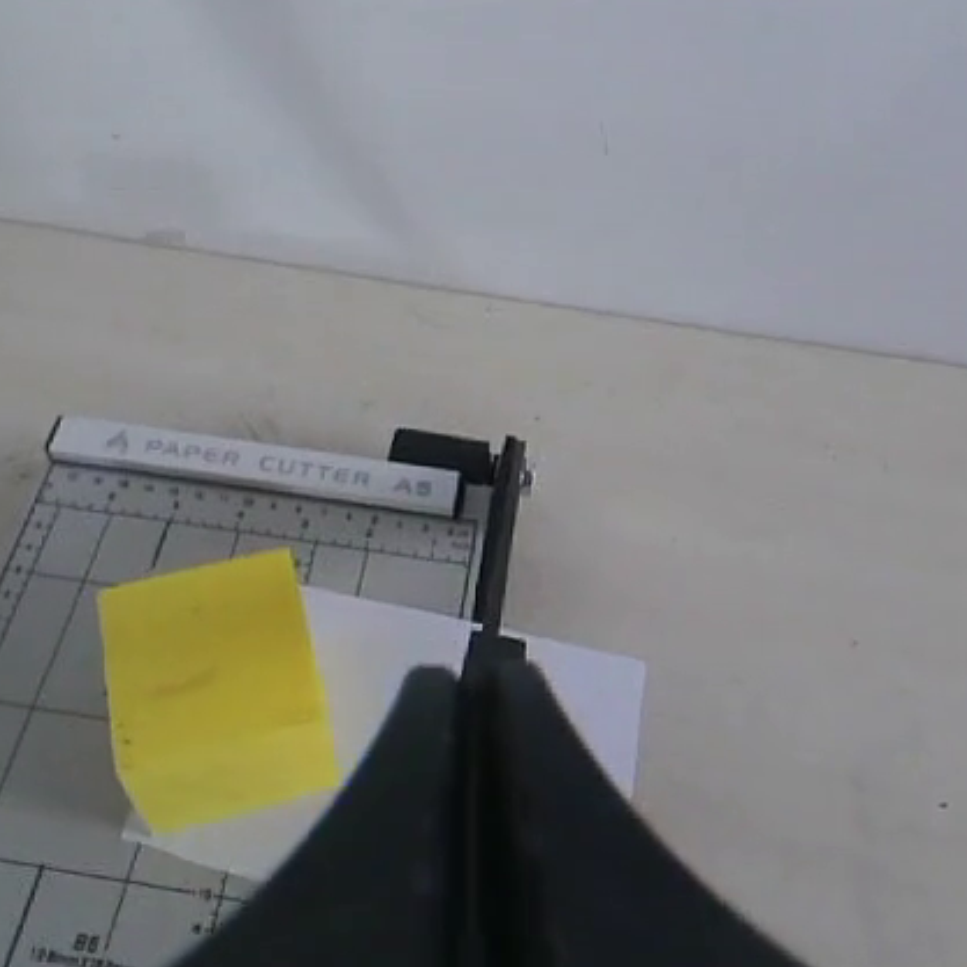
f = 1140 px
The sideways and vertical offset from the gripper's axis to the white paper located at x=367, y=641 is 1.5 inches to the left and 5.5 inches down.
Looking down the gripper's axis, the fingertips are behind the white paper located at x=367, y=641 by 10.3 inches.
